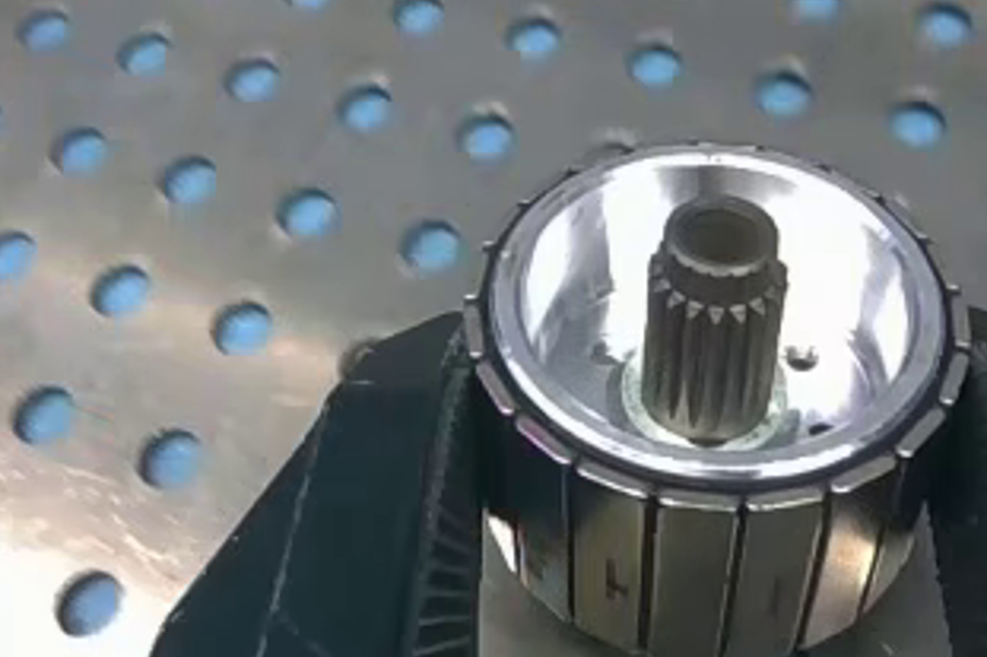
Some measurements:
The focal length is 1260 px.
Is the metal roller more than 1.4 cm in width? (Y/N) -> Y.
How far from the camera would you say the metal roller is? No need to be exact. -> About 9 cm.
